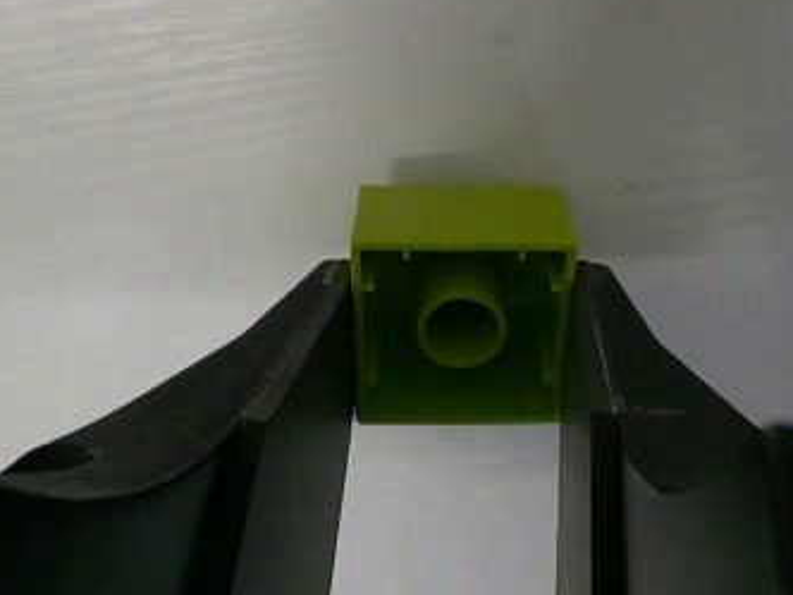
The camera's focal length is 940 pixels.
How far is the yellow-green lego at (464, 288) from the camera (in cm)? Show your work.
Physical size ≈ 3.7 cm
Edge pixels: (464, 187), (464, 421)
Size in pixels = 421 - 187 = 234 px
Depth = focal length × physical size / size in pixels = 940 × 3.7 / 234 = 14.9 cm
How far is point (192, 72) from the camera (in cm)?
14.7
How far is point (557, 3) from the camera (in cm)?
14.3
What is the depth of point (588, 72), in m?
0.147
